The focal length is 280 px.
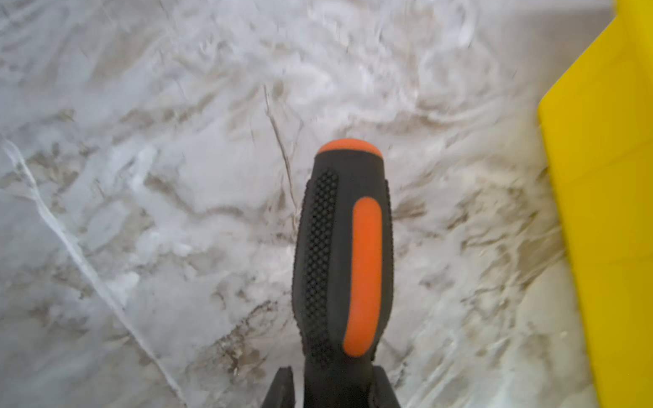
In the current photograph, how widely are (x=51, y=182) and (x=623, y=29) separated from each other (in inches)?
12.73

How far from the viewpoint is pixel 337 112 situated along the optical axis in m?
0.199

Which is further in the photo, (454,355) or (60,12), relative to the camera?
(60,12)

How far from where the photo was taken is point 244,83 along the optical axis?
20.9cm

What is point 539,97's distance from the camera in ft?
0.645

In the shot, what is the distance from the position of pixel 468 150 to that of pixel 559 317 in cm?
10.6

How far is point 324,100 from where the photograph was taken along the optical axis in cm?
20.2

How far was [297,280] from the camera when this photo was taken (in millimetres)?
70

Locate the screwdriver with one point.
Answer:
[342,257]

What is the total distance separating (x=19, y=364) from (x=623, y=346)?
0.312m

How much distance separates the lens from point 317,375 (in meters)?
0.066

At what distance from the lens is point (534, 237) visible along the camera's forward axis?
16.7cm

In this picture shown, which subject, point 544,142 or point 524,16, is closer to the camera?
point 544,142

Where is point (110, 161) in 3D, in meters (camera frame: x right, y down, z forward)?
(-0.143, -0.026, 0.194)

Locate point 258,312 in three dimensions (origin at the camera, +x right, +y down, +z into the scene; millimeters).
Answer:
(-39, 59, 161)

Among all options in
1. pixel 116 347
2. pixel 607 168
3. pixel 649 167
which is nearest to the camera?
pixel 649 167

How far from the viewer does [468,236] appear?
0.556 ft

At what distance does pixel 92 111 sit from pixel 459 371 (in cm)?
28.2
